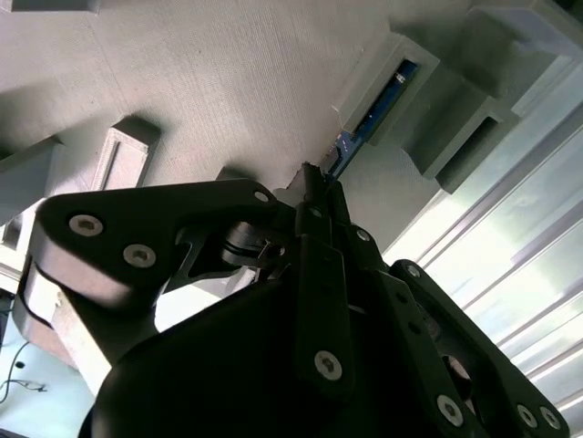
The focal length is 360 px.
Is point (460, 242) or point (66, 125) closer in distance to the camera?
point (66, 125)

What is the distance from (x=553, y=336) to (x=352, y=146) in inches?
7.15

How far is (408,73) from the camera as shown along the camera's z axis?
0.119 metres

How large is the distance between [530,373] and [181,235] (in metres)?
0.252

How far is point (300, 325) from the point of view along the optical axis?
72 millimetres

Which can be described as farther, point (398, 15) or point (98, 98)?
point (98, 98)

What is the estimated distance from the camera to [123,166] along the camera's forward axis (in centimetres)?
15.7

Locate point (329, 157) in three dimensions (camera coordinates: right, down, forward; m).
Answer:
(0.017, -0.025, 0.157)

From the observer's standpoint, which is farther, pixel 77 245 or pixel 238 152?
pixel 238 152

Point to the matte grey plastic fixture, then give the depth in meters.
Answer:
(138,145), 0.150 meters

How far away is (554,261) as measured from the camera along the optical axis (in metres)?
0.188

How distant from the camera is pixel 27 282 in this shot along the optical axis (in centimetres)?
7.8

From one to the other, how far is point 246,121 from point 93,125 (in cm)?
6.8

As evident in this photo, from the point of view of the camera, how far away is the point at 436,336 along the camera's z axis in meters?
0.108

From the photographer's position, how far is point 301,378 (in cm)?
6.2

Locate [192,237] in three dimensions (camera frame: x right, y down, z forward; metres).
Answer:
(-0.026, 0.006, 0.098)

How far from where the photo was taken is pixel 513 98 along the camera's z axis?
0.143 m
